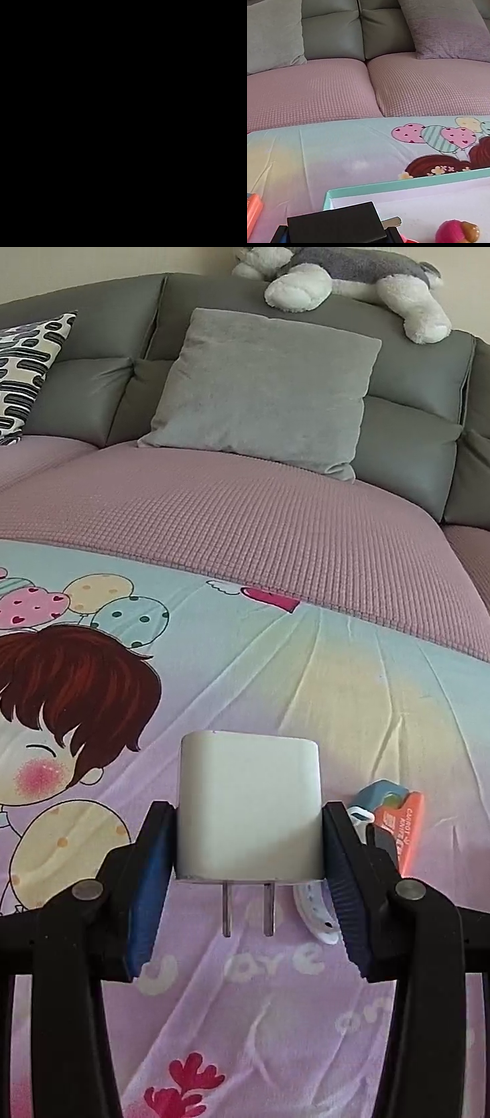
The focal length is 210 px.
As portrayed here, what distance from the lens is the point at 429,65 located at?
68.1 centimetres

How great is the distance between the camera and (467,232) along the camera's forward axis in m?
0.150

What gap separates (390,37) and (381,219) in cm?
82.8

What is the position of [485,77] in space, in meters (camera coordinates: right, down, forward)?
(0.378, -0.164, 0.614)

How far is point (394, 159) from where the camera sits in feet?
0.963

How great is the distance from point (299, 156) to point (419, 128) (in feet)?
0.662

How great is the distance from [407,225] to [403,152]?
121mm

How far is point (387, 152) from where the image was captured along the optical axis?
307mm

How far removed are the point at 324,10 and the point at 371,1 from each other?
0.729ft

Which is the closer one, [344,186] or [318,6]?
[344,186]

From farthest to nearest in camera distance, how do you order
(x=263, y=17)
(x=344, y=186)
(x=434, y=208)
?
(x=263, y=17) → (x=344, y=186) → (x=434, y=208)

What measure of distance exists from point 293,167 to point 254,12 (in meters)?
0.820

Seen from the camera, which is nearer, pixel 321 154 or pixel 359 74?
pixel 321 154

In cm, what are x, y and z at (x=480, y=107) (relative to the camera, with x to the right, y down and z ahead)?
(26.8, -4.7, 46.6)

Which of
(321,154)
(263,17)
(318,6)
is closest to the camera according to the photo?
(321,154)

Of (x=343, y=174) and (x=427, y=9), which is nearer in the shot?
(x=343, y=174)

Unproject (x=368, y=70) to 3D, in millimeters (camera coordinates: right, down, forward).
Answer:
(5, -206, 848)

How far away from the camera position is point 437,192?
0.753ft

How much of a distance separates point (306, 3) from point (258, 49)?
32.6cm

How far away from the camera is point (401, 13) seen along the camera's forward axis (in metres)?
0.880

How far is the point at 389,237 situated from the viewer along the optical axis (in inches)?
3.80

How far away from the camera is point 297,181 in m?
0.264

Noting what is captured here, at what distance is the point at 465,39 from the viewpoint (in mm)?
765
